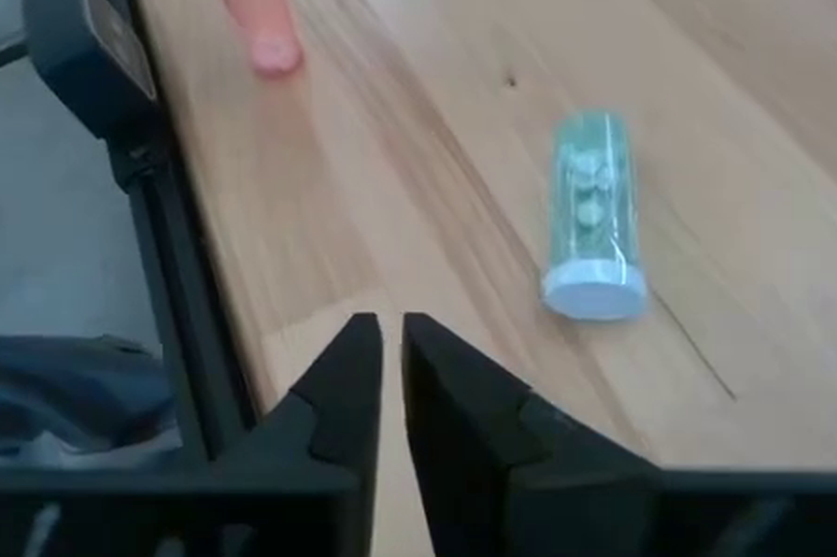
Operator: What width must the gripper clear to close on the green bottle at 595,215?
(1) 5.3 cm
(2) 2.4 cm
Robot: (2) 2.4 cm
